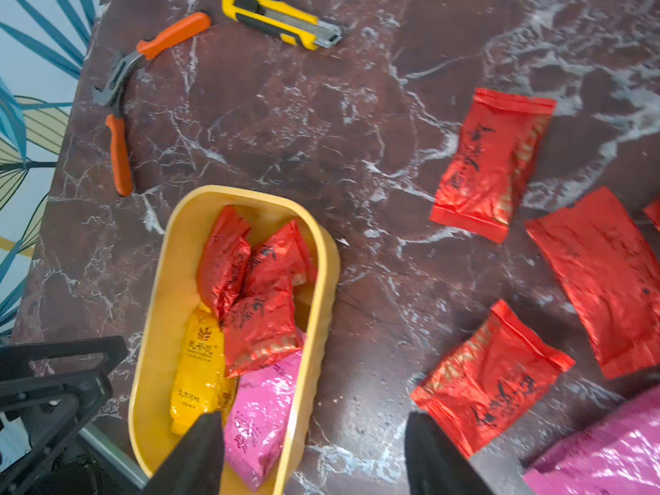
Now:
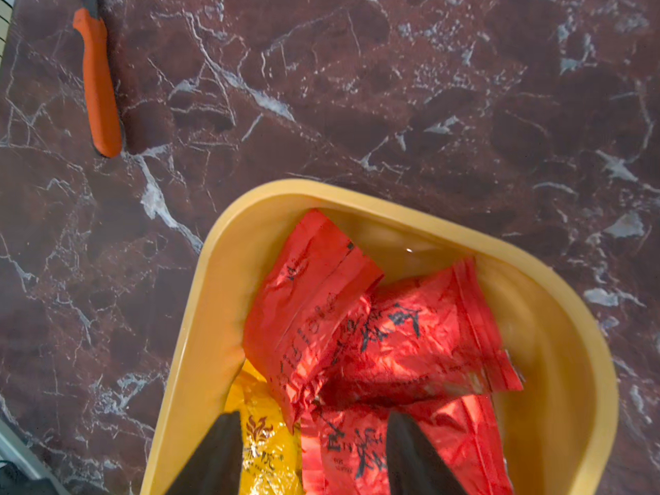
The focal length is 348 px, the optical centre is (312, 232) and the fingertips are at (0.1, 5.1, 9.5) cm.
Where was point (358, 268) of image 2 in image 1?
[243, 228]
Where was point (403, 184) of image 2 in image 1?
[280, 190]
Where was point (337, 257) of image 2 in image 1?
[235, 224]
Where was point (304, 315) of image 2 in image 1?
[217, 256]
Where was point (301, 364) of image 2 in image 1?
[216, 280]
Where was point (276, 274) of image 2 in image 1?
[209, 241]
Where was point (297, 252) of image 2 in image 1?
[218, 227]
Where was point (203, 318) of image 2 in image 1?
[167, 271]
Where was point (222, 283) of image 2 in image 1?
[179, 251]
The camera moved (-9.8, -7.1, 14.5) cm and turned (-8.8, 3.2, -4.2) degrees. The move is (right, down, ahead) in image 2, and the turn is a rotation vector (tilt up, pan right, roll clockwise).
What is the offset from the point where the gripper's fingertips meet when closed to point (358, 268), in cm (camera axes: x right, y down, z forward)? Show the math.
Same point in image 1: (243, 228)
Lens distortion: small
Corrected for the turn = (243, 228) rotated by (8.8, -3.2, 4.2) degrees = (224, 168)
Disparity in x = 224 − 358 = -134 px
Pixels from centre = 224 − 312 = -88 px
Depth = (focal length × move right − pixels from centre × move ahead) ÷ disparity = (348 × (-9.8) − (-88) × 14.5) ÷ (-134) = (-3410.4 − (-1276)) ÷ (-134) = -2134.4 ÷ (-134) = 15.9 cm
Right of the camera = (x − centre x) × depth ÷ focal length = (358 − 312) × 15.9 ÷ 348 = 2.1 cm
Down from the camera = (y − centre y) × depth ÷ focal length = (268 − 232) × 15.9 ÷ 348 = 1.6 cm
Offset = (right, down, depth) − fingertips = (2.1, 1.6, 15.9) − (0.1, 5.1, 9.5) = (2.0, -3.5, 6.4) cm
Between the fingers? no
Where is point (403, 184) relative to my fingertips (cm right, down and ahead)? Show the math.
Same point in image 1: (280, 190)
Lens distortion: small
Corrected for the turn = (280, 190) rotated by (8.8, -3.2, 4.2) degrees = (264, 131)
Disparity in x = 264 − 403 = -139 px
Pixels from centre = 264 − 312 = -48 px
Depth = (focal length × move right − pixels from centre × move ahead) ÷ disparity = (348 × (-9.8) − (-48) × 14.5) ÷ (-139) = (-3410.4 − (-696)) ÷ (-139) = -2714.4 ÷ (-139) = 19.5 cm
Right of the camera ≈ 5.1 cm
Down from the camera ≈ -2.5 cm
Offset = (right, down, depth) − fingertips = (5.1, -2.5, 19.5) − (0.1, 5.1, 9.5) = (5.0, -7.6, 10.0) cm
Between the fingers? no
